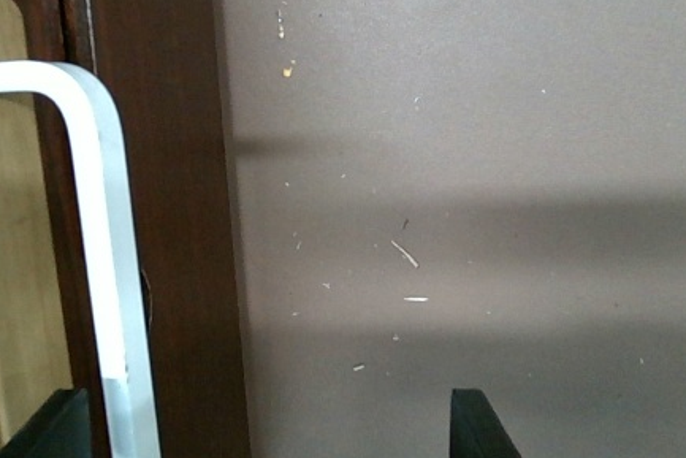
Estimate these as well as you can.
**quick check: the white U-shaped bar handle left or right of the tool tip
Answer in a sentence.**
Relative to the end effector, the white U-shaped bar handle falls on the left.

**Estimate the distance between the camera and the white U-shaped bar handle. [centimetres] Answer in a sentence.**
The picture puts the white U-shaped bar handle at a depth of 14.4cm.

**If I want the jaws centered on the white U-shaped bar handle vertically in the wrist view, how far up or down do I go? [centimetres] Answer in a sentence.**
Measured in the wrist cam image, the white U-shaped bar handle's vertical distance from the end effector's aim line is 8.2cm up.

